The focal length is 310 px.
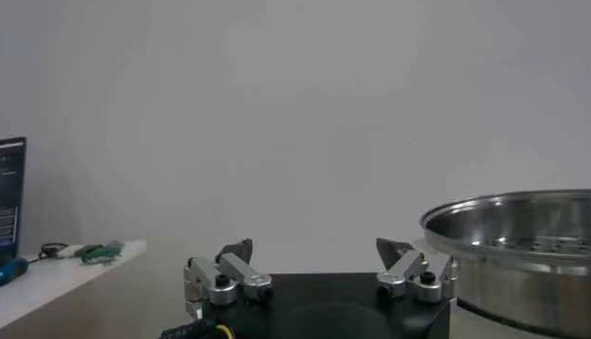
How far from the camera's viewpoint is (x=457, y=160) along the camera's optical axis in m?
0.666

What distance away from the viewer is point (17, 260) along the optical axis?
481mm

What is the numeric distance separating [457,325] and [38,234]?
0.918m

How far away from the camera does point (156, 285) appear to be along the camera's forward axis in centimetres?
73.8

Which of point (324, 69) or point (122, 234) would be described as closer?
point (324, 69)

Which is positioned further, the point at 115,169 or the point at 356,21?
the point at 115,169

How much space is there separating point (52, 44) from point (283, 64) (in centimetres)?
56.1

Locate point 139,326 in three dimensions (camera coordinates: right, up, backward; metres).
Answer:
(-0.379, -0.382, -0.745)

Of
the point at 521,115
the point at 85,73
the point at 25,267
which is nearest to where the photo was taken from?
the point at 25,267

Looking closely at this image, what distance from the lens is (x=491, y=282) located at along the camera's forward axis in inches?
11.45

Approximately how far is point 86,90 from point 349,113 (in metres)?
0.623

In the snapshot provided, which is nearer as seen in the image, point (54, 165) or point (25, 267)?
point (25, 267)

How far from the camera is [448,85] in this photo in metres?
0.662

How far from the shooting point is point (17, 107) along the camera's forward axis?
2.476 feet

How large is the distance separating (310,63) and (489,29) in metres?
0.385

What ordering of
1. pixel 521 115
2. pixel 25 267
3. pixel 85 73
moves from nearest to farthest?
pixel 25 267 → pixel 521 115 → pixel 85 73

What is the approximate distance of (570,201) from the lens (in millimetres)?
449

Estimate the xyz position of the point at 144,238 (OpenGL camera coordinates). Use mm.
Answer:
(-360, -164, -736)

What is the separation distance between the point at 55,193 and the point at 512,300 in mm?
921

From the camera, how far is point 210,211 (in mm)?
720

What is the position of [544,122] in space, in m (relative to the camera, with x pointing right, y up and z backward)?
(0.522, 0.099, -0.644)

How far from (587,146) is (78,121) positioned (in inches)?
44.56

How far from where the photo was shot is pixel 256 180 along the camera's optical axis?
0.707m
